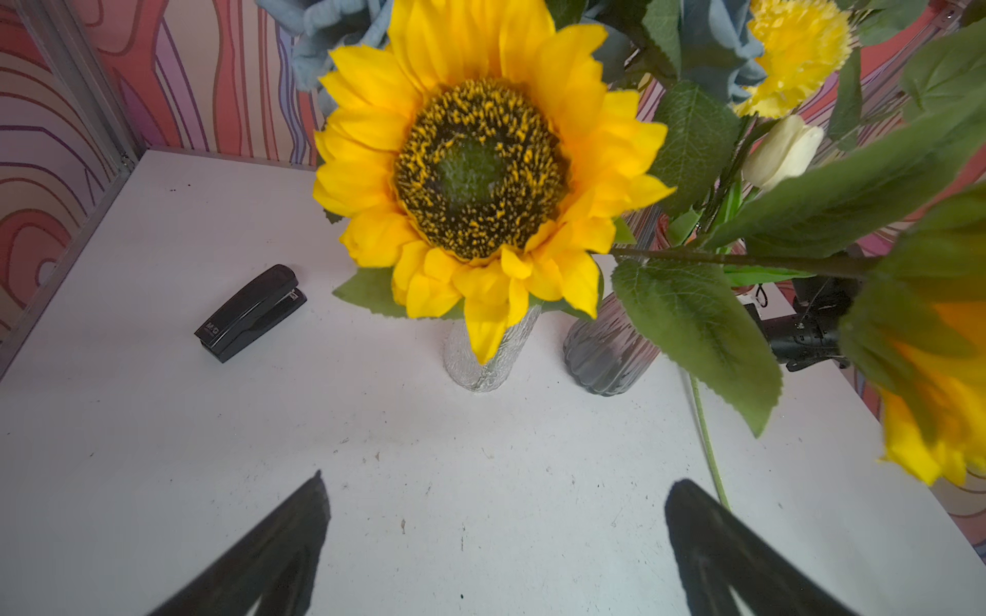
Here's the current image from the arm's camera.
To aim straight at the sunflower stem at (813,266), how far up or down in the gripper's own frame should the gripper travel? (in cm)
4.1 centimetres up

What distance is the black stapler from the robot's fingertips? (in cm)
35.4 centimetres

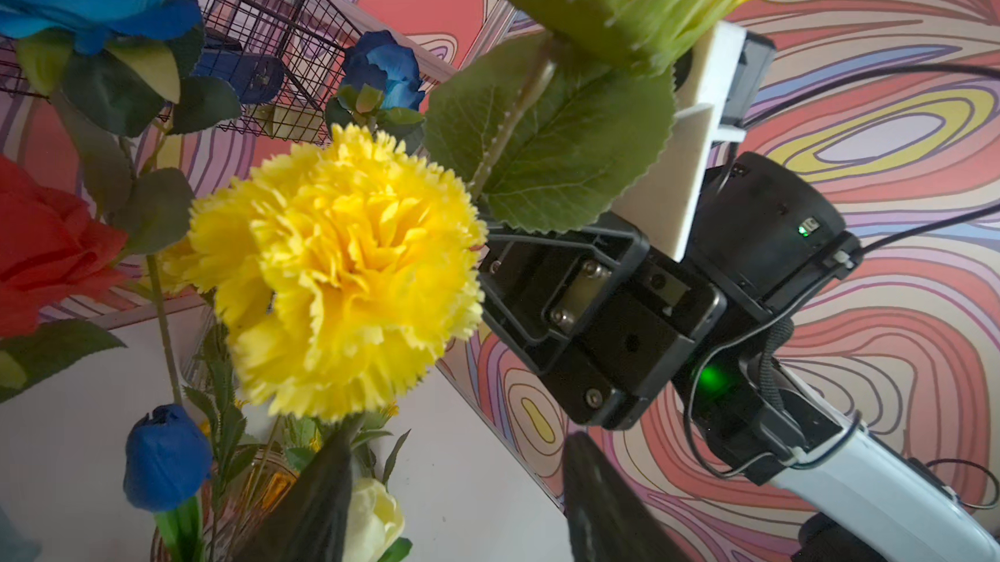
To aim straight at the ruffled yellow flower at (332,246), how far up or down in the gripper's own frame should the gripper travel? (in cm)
5.3 centimetres up

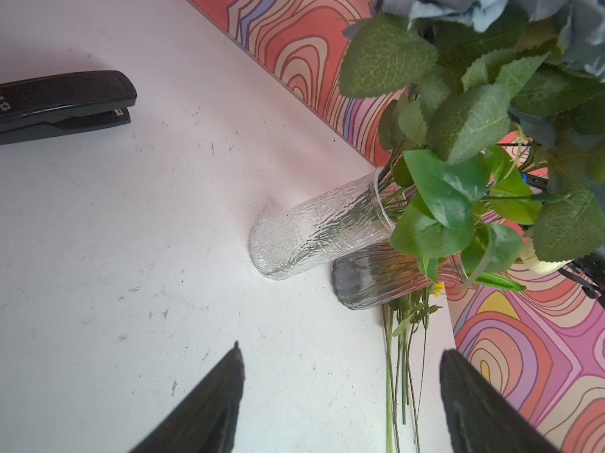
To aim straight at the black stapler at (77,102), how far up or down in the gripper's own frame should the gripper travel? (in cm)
6.8 centimetres up

